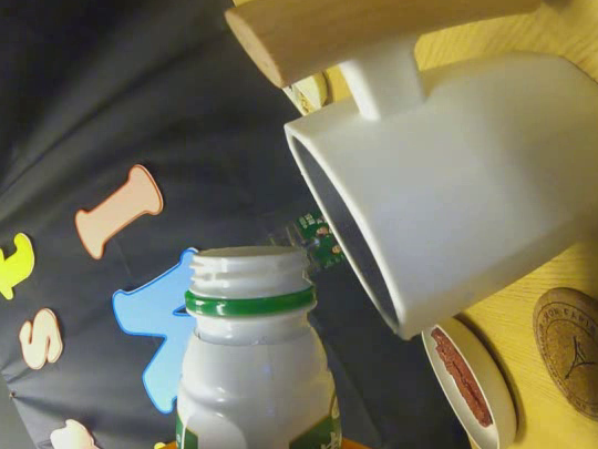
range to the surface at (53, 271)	833 millimeters
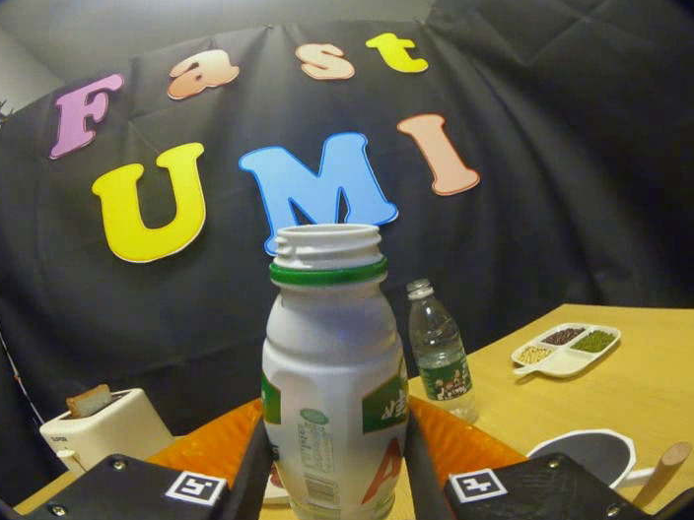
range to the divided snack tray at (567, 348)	384 millimeters
